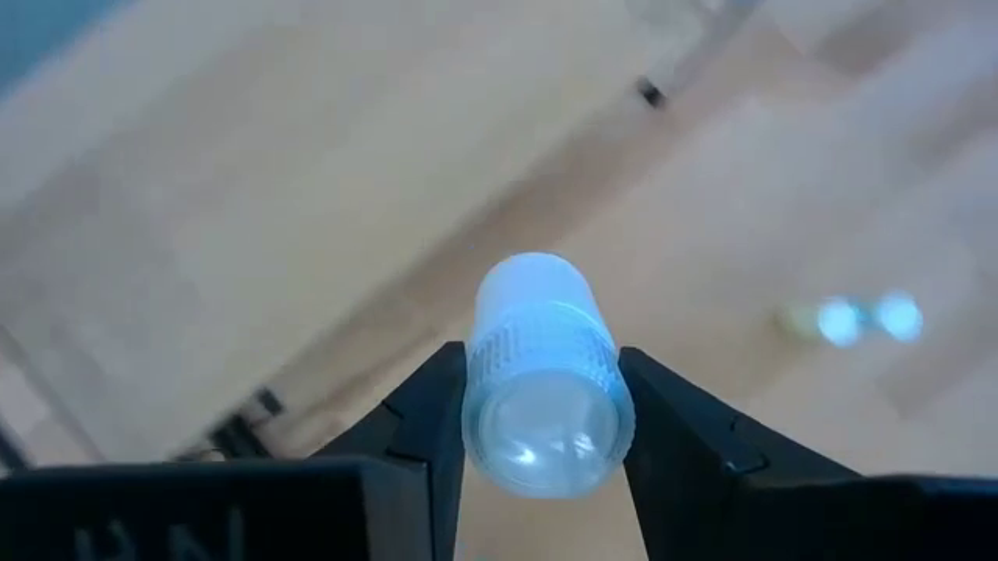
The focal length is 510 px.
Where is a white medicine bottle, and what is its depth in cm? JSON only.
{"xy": [545, 382], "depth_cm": 8.4}
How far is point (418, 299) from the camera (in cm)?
39.6
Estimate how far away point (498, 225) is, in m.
0.398
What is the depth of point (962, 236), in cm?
40.0
